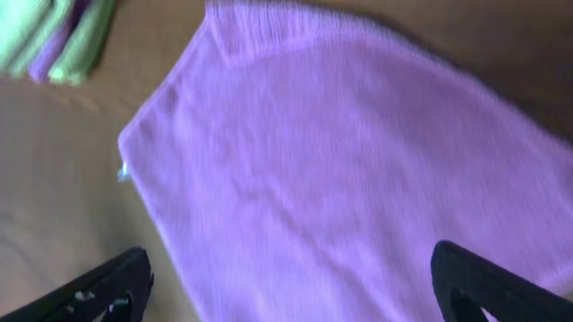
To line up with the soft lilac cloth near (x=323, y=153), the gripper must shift right.
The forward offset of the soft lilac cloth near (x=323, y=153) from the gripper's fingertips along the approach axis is 13cm.
